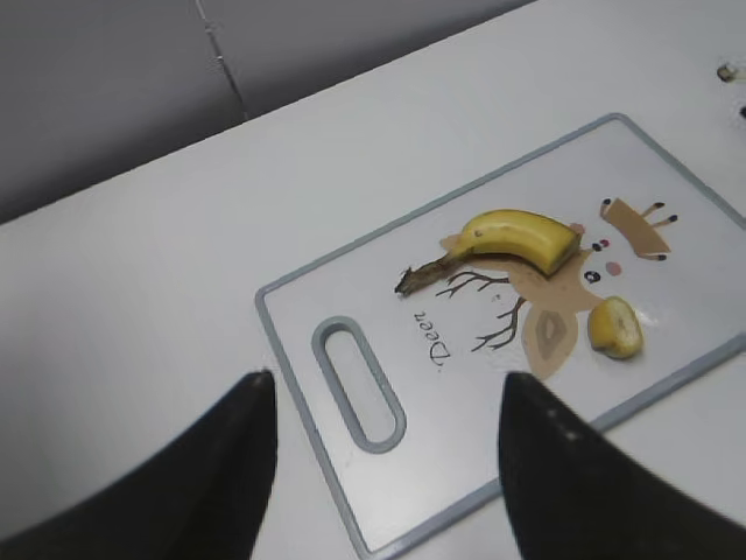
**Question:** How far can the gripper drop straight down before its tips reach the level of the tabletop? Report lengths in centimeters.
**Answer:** About 28.2 cm.

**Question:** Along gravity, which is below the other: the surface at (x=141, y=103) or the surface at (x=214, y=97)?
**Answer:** The surface at (x=214, y=97).

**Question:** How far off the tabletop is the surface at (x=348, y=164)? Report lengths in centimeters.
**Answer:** About 0.0 cm.

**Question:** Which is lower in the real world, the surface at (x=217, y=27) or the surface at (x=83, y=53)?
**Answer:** The surface at (x=217, y=27).

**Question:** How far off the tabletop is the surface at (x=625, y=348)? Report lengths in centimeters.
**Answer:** About 2.3 cm.

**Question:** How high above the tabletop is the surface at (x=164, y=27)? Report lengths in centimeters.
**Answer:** About 10.5 cm.

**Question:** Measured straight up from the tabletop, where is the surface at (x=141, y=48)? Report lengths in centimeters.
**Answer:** About 9.6 cm.

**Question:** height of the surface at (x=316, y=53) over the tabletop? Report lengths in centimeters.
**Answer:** About 1.9 cm.

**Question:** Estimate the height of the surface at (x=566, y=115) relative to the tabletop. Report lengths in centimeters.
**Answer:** About 0.0 cm.

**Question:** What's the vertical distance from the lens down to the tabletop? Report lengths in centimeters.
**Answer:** About 40.0 cm.

